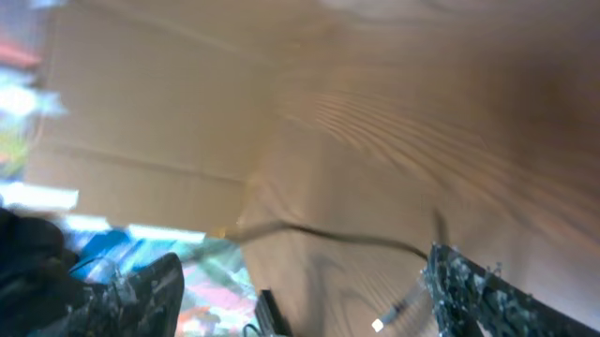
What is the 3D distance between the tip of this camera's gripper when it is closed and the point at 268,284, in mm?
681

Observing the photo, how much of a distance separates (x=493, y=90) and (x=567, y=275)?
0.607 feet

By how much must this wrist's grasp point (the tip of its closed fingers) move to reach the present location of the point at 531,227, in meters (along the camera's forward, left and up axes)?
(0.166, -0.203, -0.018)

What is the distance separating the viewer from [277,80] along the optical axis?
3.036 ft

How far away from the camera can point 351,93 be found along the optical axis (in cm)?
56.9

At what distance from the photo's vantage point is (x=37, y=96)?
737 mm

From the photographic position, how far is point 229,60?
2.827 feet

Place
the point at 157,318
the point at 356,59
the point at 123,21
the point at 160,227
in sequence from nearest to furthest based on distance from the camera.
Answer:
the point at 157,318, the point at 356,59, the point at 123,21, the point at 160,227

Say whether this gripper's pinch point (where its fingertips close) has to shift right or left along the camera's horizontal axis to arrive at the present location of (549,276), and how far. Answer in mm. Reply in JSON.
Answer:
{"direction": "right", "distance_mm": 204}

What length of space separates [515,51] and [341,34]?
0.401 m

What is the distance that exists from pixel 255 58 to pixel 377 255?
679 millimetres

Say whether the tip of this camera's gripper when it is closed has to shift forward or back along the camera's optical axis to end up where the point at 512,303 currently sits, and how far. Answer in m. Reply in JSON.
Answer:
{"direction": "back", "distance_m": 0.032}

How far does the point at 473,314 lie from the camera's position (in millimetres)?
79

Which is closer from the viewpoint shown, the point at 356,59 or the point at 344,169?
the point at 344,169

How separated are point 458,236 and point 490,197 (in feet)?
0.171

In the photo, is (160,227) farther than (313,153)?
Yes

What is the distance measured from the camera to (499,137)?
0.302 meters

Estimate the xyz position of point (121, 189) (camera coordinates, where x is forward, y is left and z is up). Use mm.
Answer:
(870, 506, -65)

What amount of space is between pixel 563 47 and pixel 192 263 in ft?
3.469

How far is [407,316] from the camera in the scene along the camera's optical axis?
0.358m

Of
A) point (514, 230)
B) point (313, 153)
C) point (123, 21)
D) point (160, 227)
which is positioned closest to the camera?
point (514, 230)

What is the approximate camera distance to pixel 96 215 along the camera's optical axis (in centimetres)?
86.9

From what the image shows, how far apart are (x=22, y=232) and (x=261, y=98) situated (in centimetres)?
74.5

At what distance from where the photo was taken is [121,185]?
867 mm

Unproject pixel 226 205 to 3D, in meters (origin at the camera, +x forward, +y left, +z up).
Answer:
(1.003, 0.233, -0.126)

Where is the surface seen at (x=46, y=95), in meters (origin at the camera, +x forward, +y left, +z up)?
(0.743, 0.619, 0.176)

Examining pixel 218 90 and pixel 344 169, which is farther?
pixel 218 90
